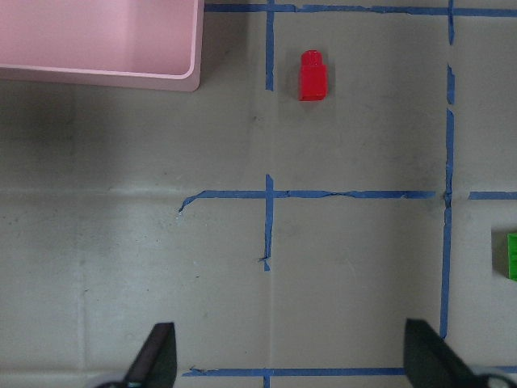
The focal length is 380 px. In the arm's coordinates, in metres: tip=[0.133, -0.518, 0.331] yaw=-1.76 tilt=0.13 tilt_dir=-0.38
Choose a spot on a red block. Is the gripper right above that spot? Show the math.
Red block: pixel (313, 70)
Spot straight below the gripper: (264, 242)
Gap right in the picture ≈ 0.063 m
Gap up in the picture ≈ 0.213 m
Picture right, in the arm's axes = (cos(yaw), sin(yaw)) = (cos(-1.76), sin(-1.76)) = (-0.188, -0.982)
Picture up, in the arm's axes = (-sin(yaw), cos(yaw)) = (0.982, -0.188)
Move = gap right × picture right + gap up × picture up = 0.063 × (-0.188, -0.982) + 0.213 × (0.982, -0.188) = (0.197, -0.102) m
Target = tip + move = (0.133, -0.518) + (0.197, -0.102) = (0.330, -0.620) m
Distance to move = √(0.197² + (-0.102)²) = 0.222 m
Lined up (within 0.02 m)? 0.222 ≥ 0.02, so no
